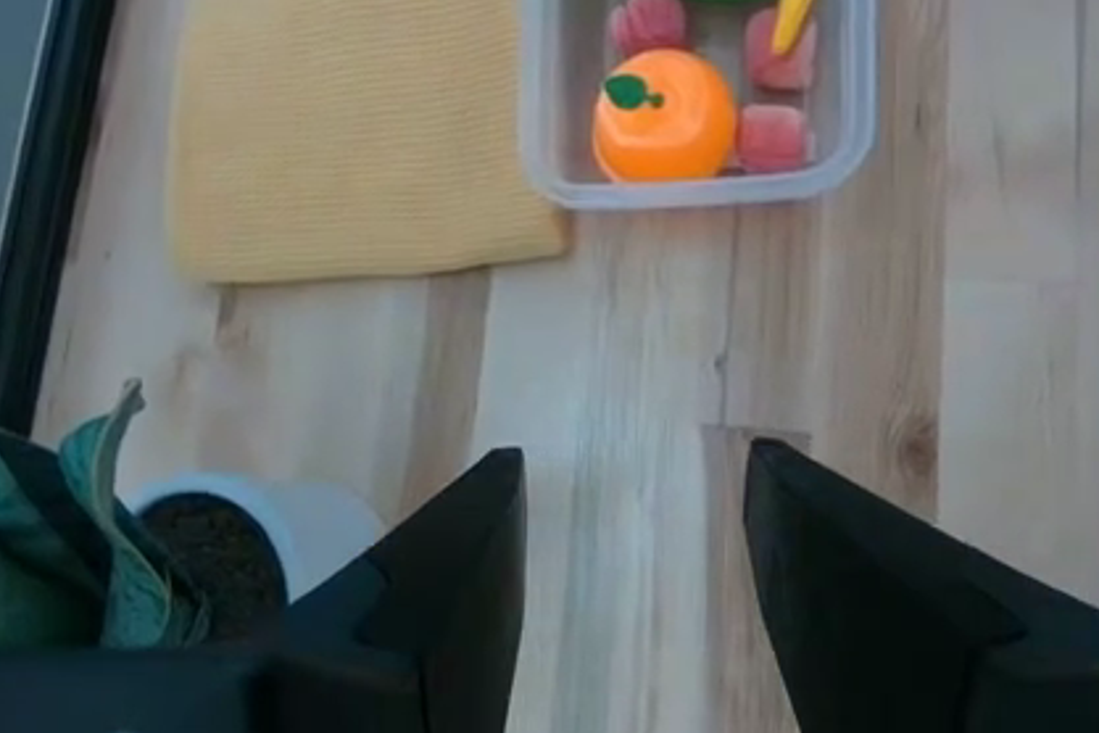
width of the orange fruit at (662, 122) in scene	52 millimetres
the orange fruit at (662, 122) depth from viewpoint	300 millimetres
